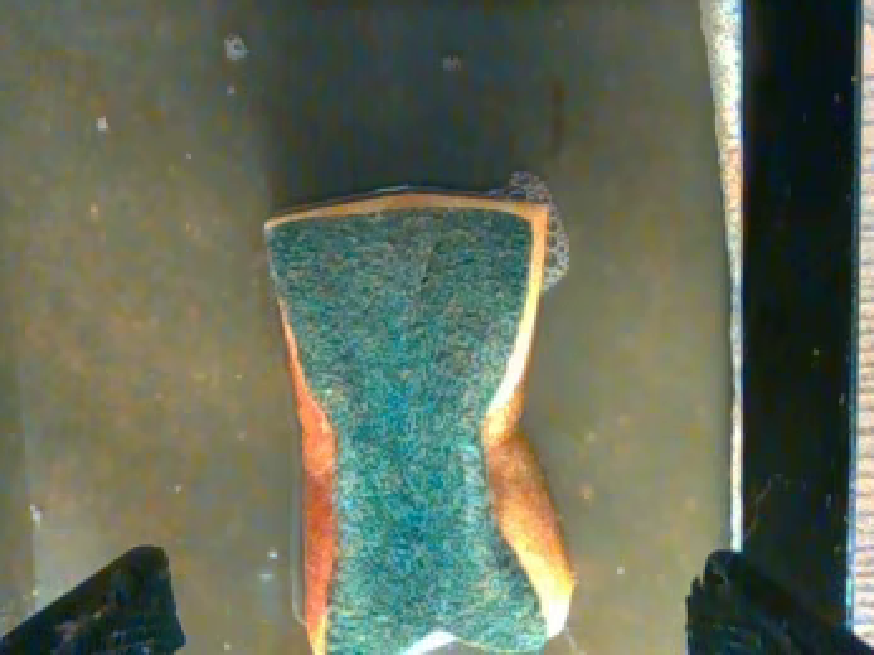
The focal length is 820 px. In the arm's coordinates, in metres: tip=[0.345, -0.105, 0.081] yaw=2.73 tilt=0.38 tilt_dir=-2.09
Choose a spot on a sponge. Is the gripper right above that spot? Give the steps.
Sponge: at (416, 429)
Where the gripper would land: (416, 465)
Gap right in the picture: about 0.000 m
Gap up in the picture: about 0.007 m
Picture right, in the arm's axes = (cos(yaw), sin(yaw)) = (cos(2.73), sin(2.73)) = (-0.916, 0.400)
Picture up, in the arm's axes = (-sin(yaw), cos(yaw)) = (-0.400, -0.916)
Move = gap right * picture right + gap up * picture up = 0.000 * (-0.916, 0.400) + 0.007 * (-0.400, -0.916) = (-0.003, -0.006) m
Target = tip + move = (0.345, -0.105) + (-0.003, -0.006) = (0.342, -0.111) m
Distance to move = sqrt((-0.003)^2 + (-0.006)^2) = 0.007 m
Lined up (within 0.02 m)? 0.007 < 0.02, so yes
